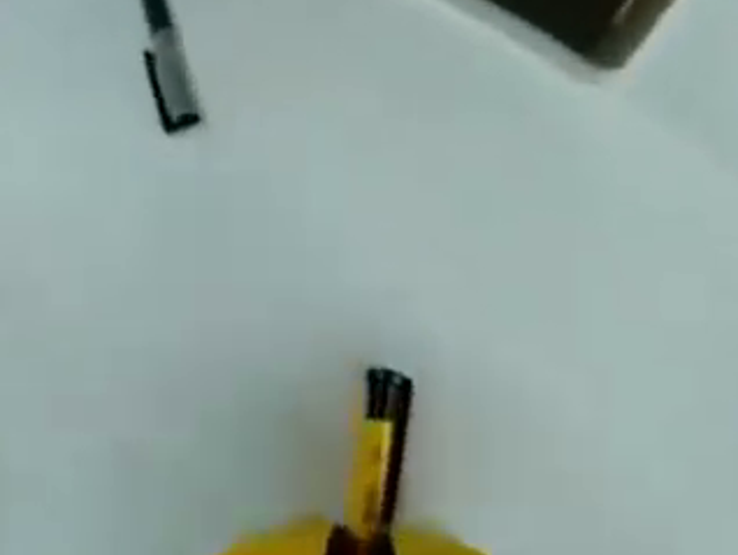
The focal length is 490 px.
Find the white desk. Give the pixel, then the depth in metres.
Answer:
[613,310], 0.136 metres

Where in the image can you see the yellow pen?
(372, 481)

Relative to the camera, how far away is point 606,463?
0.409ft

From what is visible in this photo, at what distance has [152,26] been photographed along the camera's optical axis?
0.487 feet

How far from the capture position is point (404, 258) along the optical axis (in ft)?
0.45

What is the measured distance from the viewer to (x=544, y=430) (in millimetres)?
126

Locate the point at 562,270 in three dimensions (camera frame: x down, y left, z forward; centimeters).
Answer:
(-0.2, -5.7, 13.8)

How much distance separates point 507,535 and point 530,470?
0.77 inches

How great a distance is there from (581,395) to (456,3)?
0.14 meters

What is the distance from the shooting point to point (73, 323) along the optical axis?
4.99 inches

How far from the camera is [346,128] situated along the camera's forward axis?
146 millimetres

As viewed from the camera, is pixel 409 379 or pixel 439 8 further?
pixel 439 8

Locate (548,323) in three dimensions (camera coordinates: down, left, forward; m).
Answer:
(0.013, -0.051, 0.134)

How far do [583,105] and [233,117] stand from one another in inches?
4.64

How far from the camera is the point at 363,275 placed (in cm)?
13.5

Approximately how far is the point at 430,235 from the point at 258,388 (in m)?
0.06

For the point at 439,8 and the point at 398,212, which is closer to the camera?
the point at 398,212

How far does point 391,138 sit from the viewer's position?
0.477 ft
